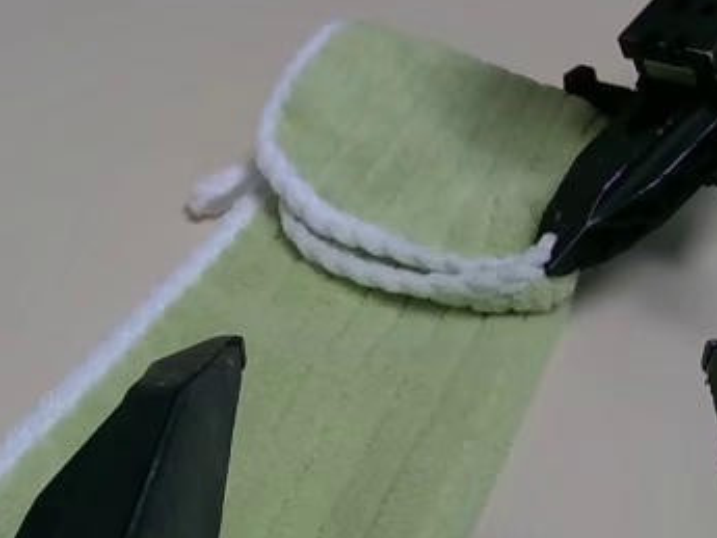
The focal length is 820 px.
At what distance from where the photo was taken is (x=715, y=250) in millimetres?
307

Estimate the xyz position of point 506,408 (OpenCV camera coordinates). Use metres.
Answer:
(0.043, 0.041, 0.235)

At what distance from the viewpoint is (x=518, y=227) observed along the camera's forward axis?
28.6 cm

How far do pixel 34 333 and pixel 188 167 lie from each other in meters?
0.10

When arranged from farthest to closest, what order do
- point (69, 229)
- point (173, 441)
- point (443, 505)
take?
point (69, 229)
point (443, 505)
point (173, 441)

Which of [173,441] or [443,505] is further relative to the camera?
[443,505]

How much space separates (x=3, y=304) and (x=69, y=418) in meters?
0.06

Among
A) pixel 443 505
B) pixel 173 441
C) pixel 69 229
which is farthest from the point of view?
pixel 69 229

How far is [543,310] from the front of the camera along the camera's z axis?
0.26 metres

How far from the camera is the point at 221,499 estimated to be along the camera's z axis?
0.11 meters

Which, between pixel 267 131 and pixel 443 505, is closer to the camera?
pixel 443 505

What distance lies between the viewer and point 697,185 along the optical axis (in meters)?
0.26

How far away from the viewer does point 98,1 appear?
1.390 ft

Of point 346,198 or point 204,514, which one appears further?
point 346,198

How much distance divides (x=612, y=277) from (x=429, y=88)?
103 mm

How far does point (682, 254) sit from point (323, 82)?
0.15m

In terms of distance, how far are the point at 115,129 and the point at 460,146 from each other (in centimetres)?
13.8

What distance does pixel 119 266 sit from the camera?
0.27 metres

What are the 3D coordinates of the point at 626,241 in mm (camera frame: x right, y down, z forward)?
(87, -8, 262)

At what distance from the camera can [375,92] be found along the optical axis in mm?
316

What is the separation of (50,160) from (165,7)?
14.5cm

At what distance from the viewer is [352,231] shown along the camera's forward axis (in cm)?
27.0

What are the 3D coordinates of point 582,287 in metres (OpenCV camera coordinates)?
(0.079, 0.007, 0.285)
